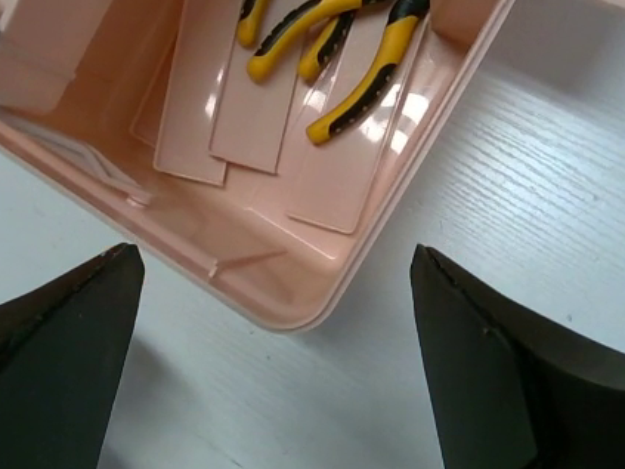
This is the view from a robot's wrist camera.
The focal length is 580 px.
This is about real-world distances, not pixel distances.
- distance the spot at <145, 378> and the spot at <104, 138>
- about 145 millimeters
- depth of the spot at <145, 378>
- about 352 millimeters
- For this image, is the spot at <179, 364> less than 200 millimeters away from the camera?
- no
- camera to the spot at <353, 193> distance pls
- about 317 millimeters
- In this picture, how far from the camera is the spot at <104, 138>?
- about 330 millimeters
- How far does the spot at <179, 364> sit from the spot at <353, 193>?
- about 145 millimeters
